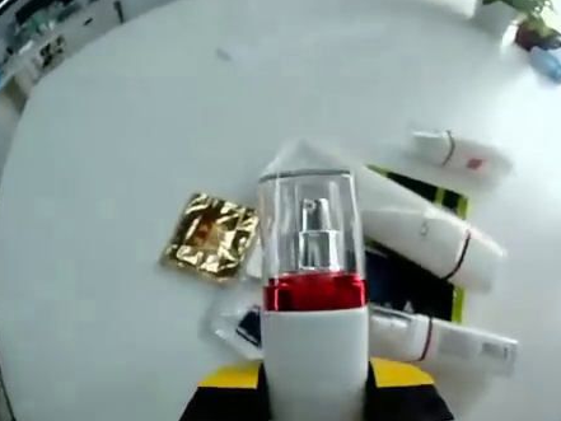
The large white tube at [417, 228] — depth?
A. 7.2 cm
B. 34.5 cm
C. 15.7 cm
Answer: C.
What's the camera's distance to point [475, 223]?
A. 27.9 cm
B. 12.9 cm
C. 19.0 cm
D. 8.8 cm
Answer: C.
Distance between the pump bottle at [313, 354] and the gold sachet at [210, 235] please
A. 13.4 cm
B. 21.0 cm
Answer: A.
